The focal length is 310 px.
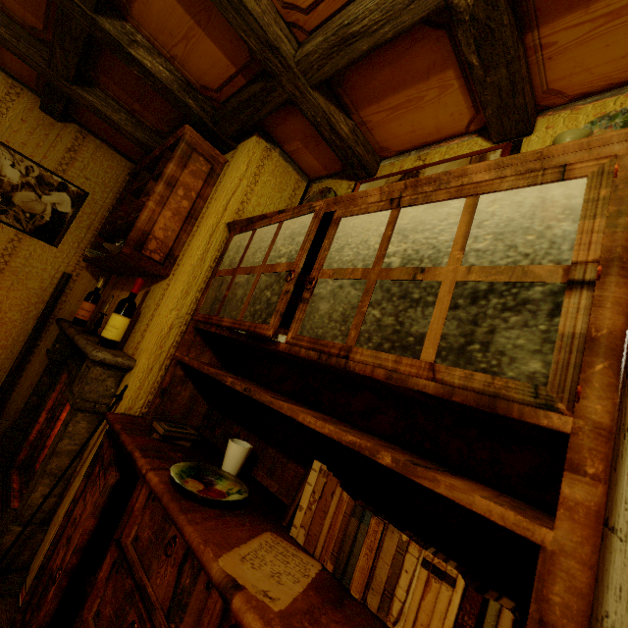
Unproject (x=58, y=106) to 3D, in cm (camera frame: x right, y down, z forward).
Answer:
(-207, -168, 254)

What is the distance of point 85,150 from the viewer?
9.61ft

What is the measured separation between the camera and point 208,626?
0.75 m

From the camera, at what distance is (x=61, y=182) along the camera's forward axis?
9.27ft

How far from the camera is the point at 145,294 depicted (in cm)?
219

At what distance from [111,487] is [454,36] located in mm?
2196

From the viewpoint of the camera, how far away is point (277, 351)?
1327 millimetres

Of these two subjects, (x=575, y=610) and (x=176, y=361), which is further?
(x=176, y=361)

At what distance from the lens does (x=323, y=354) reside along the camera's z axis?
1049 mm

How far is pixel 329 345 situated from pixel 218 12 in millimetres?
1695

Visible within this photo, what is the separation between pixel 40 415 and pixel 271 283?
2494mm

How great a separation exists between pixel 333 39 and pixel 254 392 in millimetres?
1496

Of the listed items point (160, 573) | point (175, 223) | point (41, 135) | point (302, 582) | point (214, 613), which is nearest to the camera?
point (214, 613)

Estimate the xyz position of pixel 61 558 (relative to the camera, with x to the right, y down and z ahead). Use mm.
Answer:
(-1018, 986, 1265)

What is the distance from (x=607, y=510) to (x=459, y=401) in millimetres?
510

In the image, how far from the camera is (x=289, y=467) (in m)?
1.39

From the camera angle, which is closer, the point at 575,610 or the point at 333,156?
the point at 575,610

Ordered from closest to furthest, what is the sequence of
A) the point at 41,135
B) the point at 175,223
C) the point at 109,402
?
the point at 109,402, the point at 175,223, the point at 41,135

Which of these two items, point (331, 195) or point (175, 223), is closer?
point (175, 223)

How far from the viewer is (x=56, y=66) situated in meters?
2.10

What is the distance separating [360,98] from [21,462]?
138 inches

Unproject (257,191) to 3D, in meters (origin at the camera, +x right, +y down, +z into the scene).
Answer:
(-0.38, -0.83, 2.13)

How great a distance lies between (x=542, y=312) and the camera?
689mm
